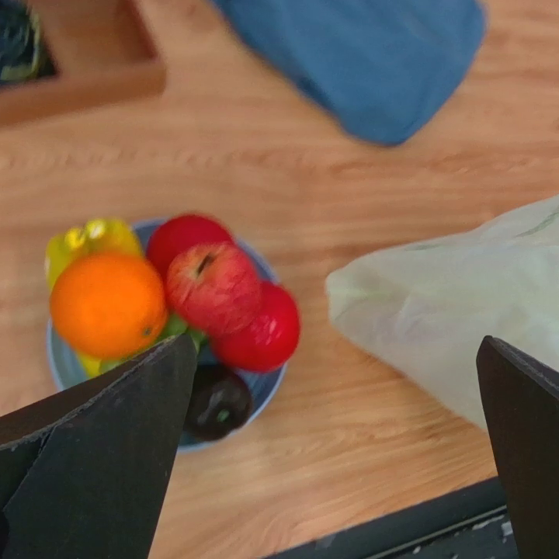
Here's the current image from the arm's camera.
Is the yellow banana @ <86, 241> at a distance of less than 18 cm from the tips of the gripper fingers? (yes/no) no
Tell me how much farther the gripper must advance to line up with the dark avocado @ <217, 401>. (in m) 0.099 m
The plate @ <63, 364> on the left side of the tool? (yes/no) yes
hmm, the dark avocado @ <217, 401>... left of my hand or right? left
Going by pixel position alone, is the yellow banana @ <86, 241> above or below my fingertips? above
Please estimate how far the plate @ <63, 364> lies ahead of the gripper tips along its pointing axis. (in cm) 12.1 cm
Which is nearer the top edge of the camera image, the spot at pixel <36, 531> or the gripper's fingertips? the gripper's fingertips
